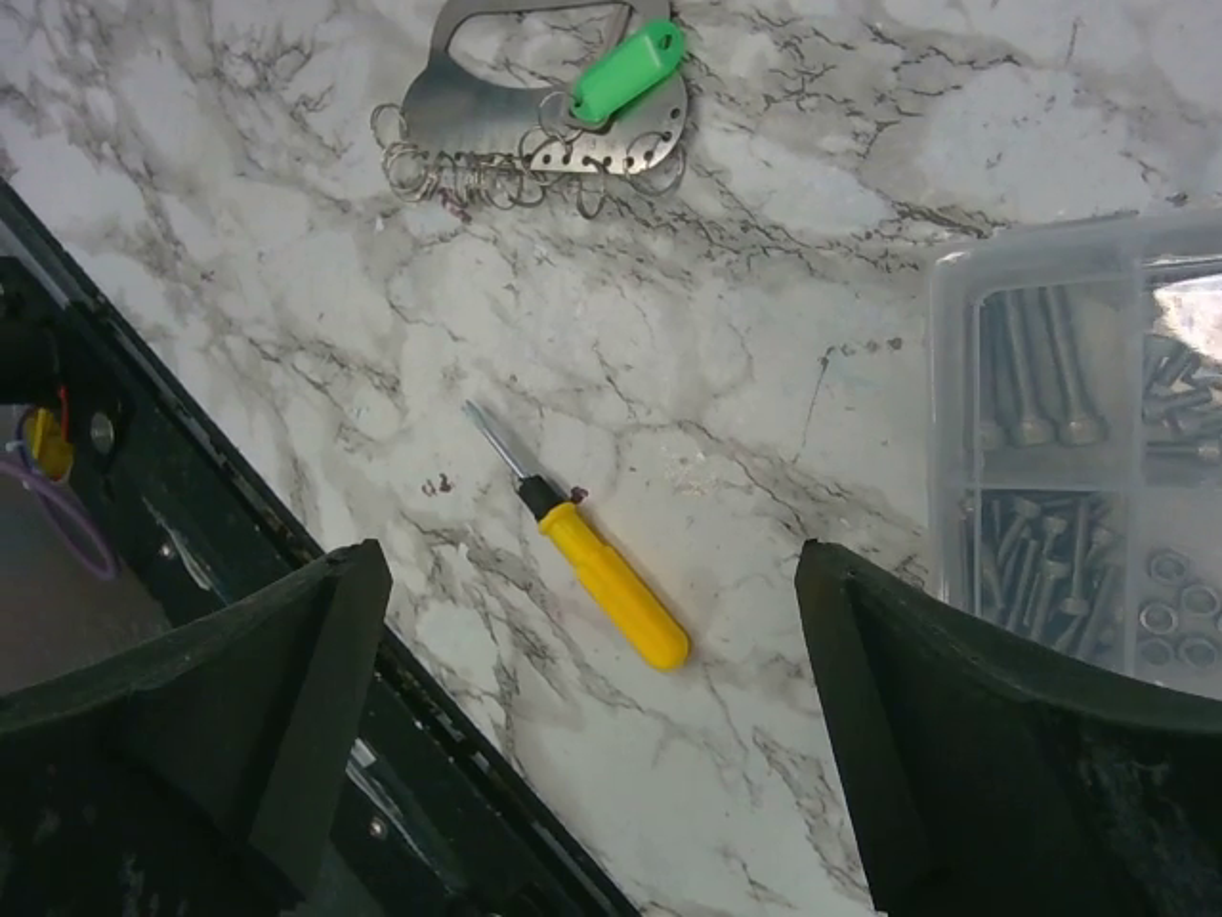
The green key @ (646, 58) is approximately 2.0 centimeters in width.
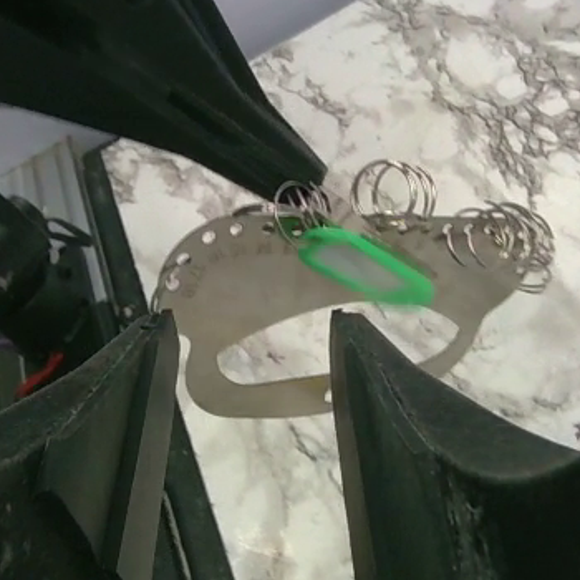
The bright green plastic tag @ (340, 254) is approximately 1.6 centimeters in width.
